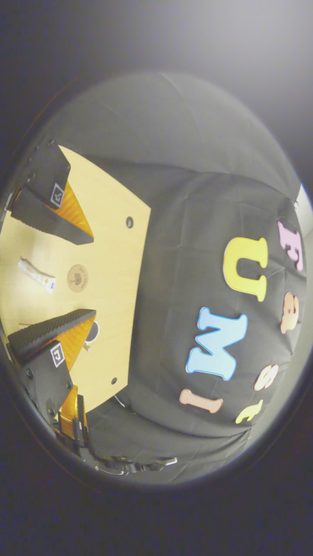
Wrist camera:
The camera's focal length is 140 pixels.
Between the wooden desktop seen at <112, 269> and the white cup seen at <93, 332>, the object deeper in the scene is the wooden desktop.
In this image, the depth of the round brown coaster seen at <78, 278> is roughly 16.0 inches.
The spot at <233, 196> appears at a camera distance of 23.1 inches.
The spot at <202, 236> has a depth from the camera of 26.9 inches.
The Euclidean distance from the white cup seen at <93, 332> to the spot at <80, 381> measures 13.2 inches.
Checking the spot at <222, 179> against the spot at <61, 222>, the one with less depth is the spot at <61, 222>.
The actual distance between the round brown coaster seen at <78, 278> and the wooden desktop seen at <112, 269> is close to 7.3 inches.
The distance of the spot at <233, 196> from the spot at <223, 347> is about 33.6 inches.
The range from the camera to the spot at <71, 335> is 3.3 inches.
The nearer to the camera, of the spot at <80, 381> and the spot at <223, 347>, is the spot at <80, 381>.
